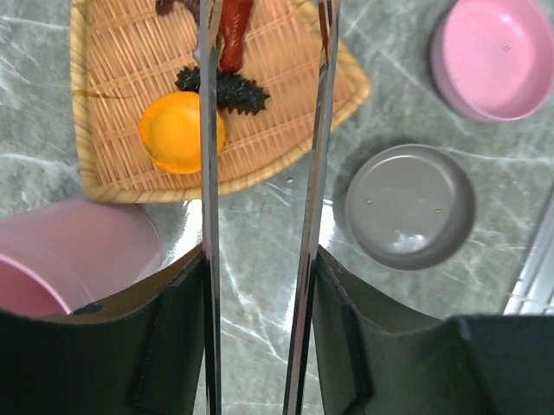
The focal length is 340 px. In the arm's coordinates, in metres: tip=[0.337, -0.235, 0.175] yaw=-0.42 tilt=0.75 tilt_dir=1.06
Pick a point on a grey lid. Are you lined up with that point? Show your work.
Grey lid: at (411, 206)
Where the gripper would land if lowered straight down: (255, 205)
Error right in the image ≈ 0.143 m
Error up in the image ≈ 0.000 m
Image right, in the arm's axes = (cos(yaw), sin(yaw)) = (cos(-0.42), sin(-0.42)) = (0.913, -0.408)
Image up, in the arm's axes = (-sin(yaw), cos(yaw)) = (0.408, 0.913)
Move = error right * image right + error up * image up = 0.143 * (0.913, -0.408) + 0.000 * (0.408, 0.913) = (0.131, -0.058) m
Goal = tip + move = (0.337, -0.235) + (0.131, -0.058) = (0.468, -0.293) m
Length of the move = sqrt(0.131^2 + (-0.058)^2) = 0.143 m
Lined up (within 0.02 m)? 0.143 >= 0.02, so no
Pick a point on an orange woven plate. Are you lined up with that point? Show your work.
Orange woven plate: at (120, 60)
Where the gripper would land if lowered straight down: (255, 205)
Error right in the image ≈ -0.105 m
Error up in the image ≈ 0.116 m
Image right, in the arm's axes = (cos(yaw), sin(yaw)) = (cos(-0.42), sin(-0.42)) = (0.913, -0.408)
Image up, in the arm's axes = (-sin(yaw), cos(yaw)) = (0.408, 0.913)
Move = error right * image right + error up * image up = -0.105 * (0.913, -0.408) + 0.116 * (0.408, 0.913) = (-0.049, 0.149) m
Goal = tip + move = (0.337, -0.235) + (-0.049, 0.149) = (0.288, -0.086) m
Length of the move = sqrt((-0.049)^2 + 0.149^2) = 0.157 m
Lined up (within 0.02 m)? 0.157 >= 0.02, so no
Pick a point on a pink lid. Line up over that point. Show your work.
Pink lid: at (494, 56)
Where the gripper would land if lowered straight down: (255, 205)
Error right in the image ≈ 0.213 m
Error up in the image ≈ 0.136 m
Image right, in the arm's axes = (cos(yaw), sin(yaw)) = (cos(-0.42), sin(-0.42)) = (0.913, -0.408)
Image up, in the arm's axes = (-sin(yaw), cos(yaw)) = (0.408, 0.913)
Move = error right * image right + error up * image up = 0.213 * (0.913, -0.408) + 0.136 * (0.408, 0.913) = (0.250, 0.037) m
Goal = tip + move = (0.337, -0.235) + (0.250, 0.037) = (0.587, -0.198) m
Length of the move = sqrt(0.250^2 + 0.037^2) = 0.253 m
Lined up already (within 0.02 m)? 0.253 >= 0.02, so no
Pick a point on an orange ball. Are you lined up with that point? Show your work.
Orange ball: at (180, 132)
Where the gripper would land if lowered straight down: (255, 205)
Error right in the image ≈ -0.059 m
Error up in the image ≈ 0.060 m
Image right, in the arm's axes = (cos(yaw), sin(yaw)) = (cos(-0.42), sin(-0.42)) = (0.913, -0.408)
Image up, in the arm's axes = (-sin(yaw), cos(yaw)) = (0.408, 0.913)
Move = error right * image right + error up * image up = -0.059 * (0.913, -0.408) + 0.060 * (0.408, 0.913) = (-0.029, 0.079) m
Goal = tip + move = (0.337, -0.235) + (-0.029, 0.079) = (0.308, -0.156) m
Length of the move = sqrt((-0.029)^2 + 0.079^2) = 0.084 m
Lined up (within 0.02 m)? 0.084 >= 0.02, so no
